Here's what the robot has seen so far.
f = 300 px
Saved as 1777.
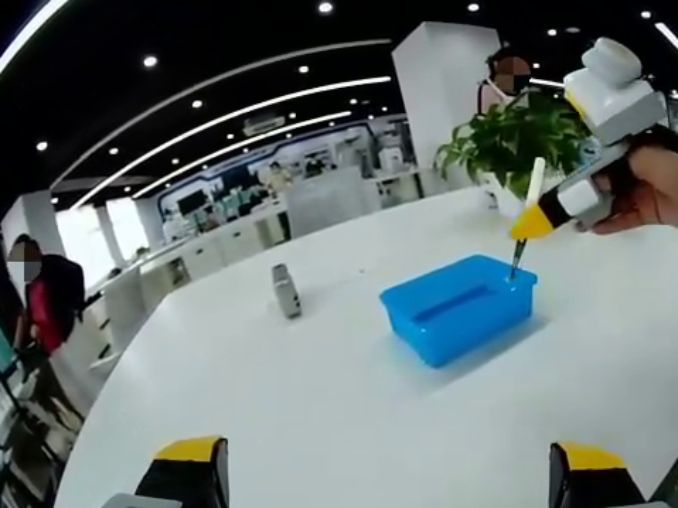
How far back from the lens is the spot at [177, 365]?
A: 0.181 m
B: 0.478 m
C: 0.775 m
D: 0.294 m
B
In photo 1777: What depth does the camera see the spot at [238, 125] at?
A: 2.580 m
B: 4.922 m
B
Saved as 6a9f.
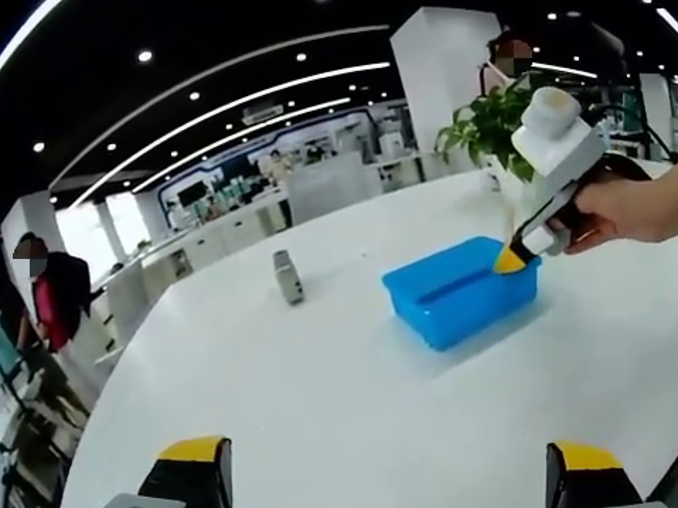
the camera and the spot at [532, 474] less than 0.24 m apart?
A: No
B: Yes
B
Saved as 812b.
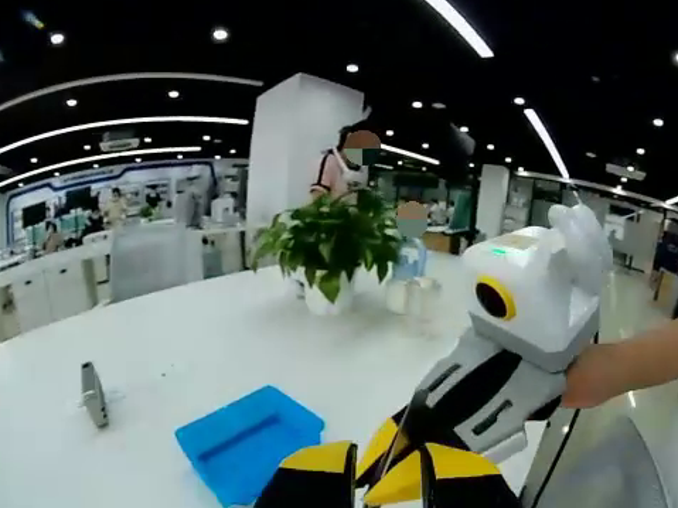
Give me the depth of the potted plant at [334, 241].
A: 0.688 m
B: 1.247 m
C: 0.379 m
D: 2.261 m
A
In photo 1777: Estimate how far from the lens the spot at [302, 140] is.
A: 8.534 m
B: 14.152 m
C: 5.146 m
C
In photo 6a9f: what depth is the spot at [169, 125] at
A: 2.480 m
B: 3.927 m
B
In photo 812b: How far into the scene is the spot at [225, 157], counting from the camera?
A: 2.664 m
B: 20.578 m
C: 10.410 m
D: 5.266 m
D
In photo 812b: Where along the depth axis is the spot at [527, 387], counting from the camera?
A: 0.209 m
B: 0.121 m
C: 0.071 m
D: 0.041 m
B
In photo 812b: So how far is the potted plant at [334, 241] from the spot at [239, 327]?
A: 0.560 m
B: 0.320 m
B
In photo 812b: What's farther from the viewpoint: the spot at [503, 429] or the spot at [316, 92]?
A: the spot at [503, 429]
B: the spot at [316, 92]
B
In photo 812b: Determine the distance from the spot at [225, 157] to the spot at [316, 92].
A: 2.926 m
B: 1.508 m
A
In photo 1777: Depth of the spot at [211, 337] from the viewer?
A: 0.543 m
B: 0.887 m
A
